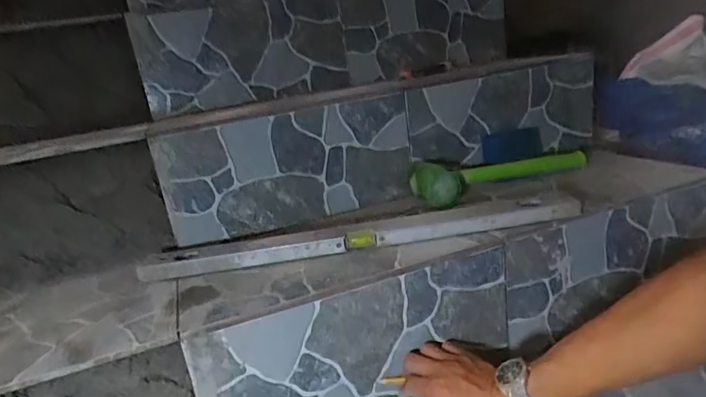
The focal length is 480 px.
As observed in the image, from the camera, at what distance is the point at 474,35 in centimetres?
99.6

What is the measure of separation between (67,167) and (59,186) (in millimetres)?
30

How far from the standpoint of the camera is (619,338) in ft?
1.433

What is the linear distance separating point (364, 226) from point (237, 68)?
0.447 meters

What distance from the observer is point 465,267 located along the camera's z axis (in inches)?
23.38

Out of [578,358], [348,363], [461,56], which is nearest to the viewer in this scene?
[578,358]

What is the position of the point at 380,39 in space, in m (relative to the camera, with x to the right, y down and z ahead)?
(0.055, -0.318, 0.956)

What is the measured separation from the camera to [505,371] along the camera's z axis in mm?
515

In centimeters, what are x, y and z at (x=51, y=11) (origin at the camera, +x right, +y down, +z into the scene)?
(-65.4, -40.6, 103.8)

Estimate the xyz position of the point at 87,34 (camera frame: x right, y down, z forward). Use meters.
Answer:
(-0.458, -0.282, 0.824)

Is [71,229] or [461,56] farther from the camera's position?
[461,56]

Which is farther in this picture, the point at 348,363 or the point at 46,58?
the point at 46,58

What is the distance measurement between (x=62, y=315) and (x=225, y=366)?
0.221 meters

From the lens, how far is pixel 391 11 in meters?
1.035

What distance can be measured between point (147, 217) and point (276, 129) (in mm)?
233

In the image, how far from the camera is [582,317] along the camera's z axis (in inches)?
26.64

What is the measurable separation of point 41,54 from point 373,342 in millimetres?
734

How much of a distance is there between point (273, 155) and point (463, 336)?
1.230 ft

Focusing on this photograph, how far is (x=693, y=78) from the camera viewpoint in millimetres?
1049

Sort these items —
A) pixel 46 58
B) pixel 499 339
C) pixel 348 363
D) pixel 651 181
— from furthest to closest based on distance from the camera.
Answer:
pixel 46 58, pixel 651 181, pixel 499 339, pixel 348 363

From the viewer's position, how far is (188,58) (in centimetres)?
86.6

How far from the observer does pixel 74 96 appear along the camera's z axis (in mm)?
846

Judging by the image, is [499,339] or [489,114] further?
[489,114]
